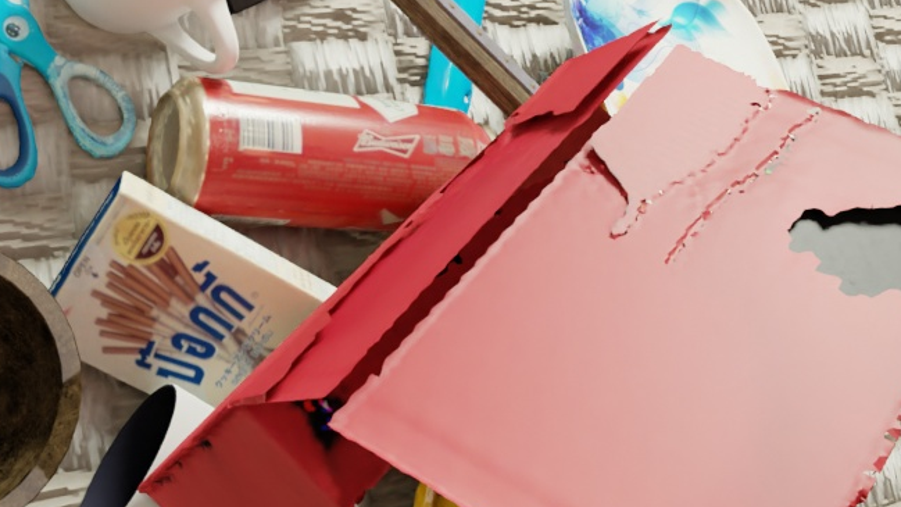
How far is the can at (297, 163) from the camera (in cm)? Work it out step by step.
Opposite edges: (151, 112), (482, 150)
Physical size ≈ 16.2 cm
Apparent size = √((482 − 151)² + (150 − 112)²) = 333 px
Focal length ≈ 1270 px
Distance = focal length × physical size ÷ apparent size = 1270 × 16.2 ÷ 333 = 61.8 cm
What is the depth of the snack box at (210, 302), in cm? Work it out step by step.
Opposite edges: (73, 248), (267, 356)
Physical size ≈ 10.1 cm
Apparent size = √((267 − 73)² + (356 − 248)²) = 222 px
Distance = focal length × physical size ÷ apparent size = 1270 × 10.1 ÷ 222 = 57.8 cm
